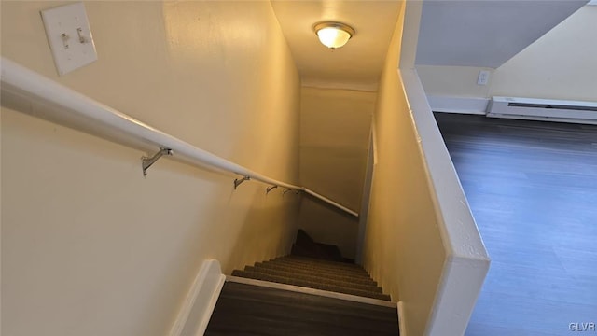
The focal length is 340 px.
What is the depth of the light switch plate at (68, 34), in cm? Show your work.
Edges: (60, 5), (78, 68)
Physical size ≈ 12.5 cm
Size in the image = √((78 − 60)² + (68 − 5)²) = 66 px
Depth = focal length × physical size / size in the image = 340 × 12.5 / 66 = 64.4 cm
